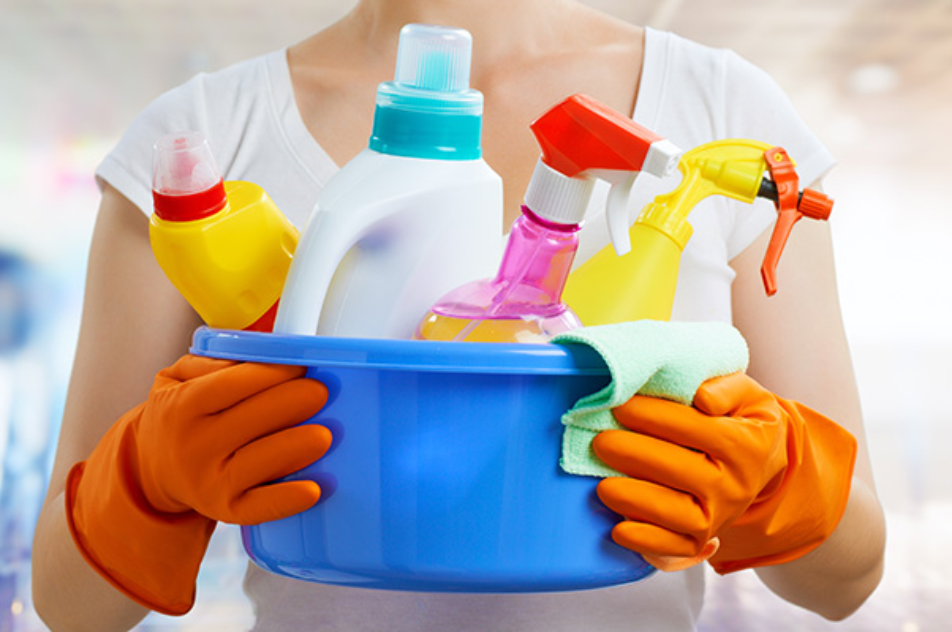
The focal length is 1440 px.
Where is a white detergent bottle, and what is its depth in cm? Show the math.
Location: (400, 204)
Edge pixels: (347, 334), (470, 37)
Span in the image = √((470 − 347)² + (334 − 37)²) = 321 px
Actual span ≈ 17.2 cm
Distance from the camera = focal length × actual span / span in the image = 1440 × 17.2 / 321 = 77.2 cm
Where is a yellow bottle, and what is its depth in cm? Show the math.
Location: (671, 231)
Edge pixels: (576, 313), (785, 152)
Span in the image = √((785 − 576)² + (313 − 152)²) = 264 px
Actual span ≈ 15.1 cm
Distance from the camera = focal length × actual span / span in the image = 1440 × 15.1 / 264 = 82.4 cm
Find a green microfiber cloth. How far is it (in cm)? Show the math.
Location: (644, 375)
Edge pixels: (562, 440), (725, 323)
Span in the image = √((725 − 562)² + (440 − 323)²) = 201 px
Actual span ≈ 10.0 cm
Distance from the camera = focal length × actual span / span in the image = 1440 × 10.0 / 201 = 71.6 cm
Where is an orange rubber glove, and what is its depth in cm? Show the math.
Location: (193, 473)
Edge pixels: (89, 561), (304, 372)
Span in the image = √((304 − 89)² + (561 − 372)²) = 286 px
Actual span ≈ 15.4 cm
Distance from the camera = focal length × actual span / span in the image = 1440 × 15.4 / 286 = 77.5 cm
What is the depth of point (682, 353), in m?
0.720
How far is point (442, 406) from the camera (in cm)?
69.5
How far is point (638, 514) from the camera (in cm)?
73.6
